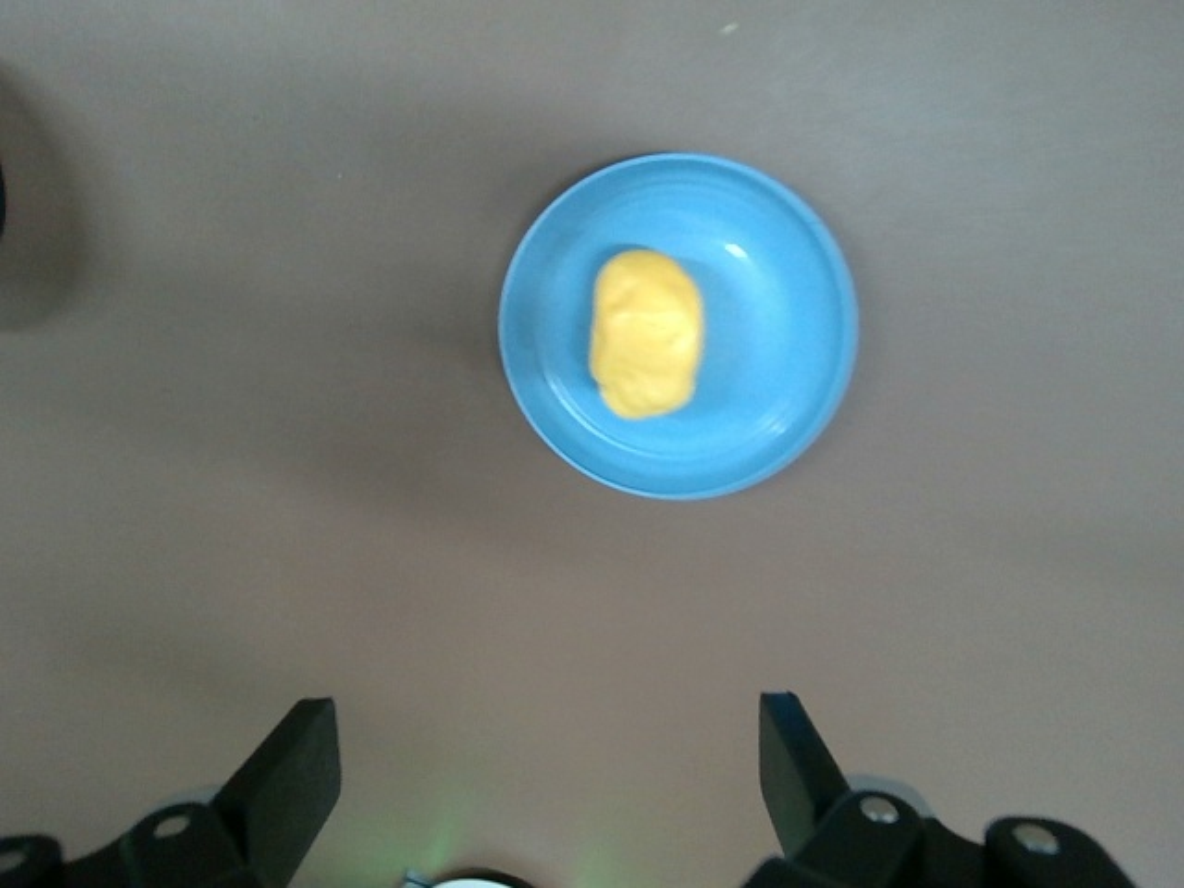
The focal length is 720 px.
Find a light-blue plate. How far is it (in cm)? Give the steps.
Location: (763, 258)
Edges: (500, 326), (857, 326)
Span in the image = 857 - 500 = 357 px
True span ~ 19.6 cm
Distance = focal length * true span / span in the image = 720 * 19.6 / 357 = 39.5 cm
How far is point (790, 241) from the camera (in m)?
0.38
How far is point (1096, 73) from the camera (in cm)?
33.5
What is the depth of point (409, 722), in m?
0.57
